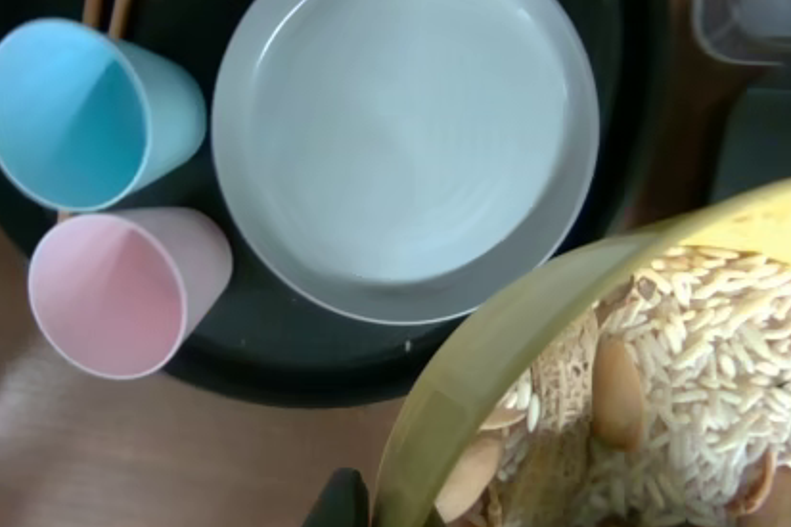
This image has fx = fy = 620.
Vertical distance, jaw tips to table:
24.6 cm.
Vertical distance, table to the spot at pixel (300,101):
0.0 cm.
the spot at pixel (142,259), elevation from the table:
4.3 cm.
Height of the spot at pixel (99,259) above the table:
6.4 cm.
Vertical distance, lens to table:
32.6 cm.
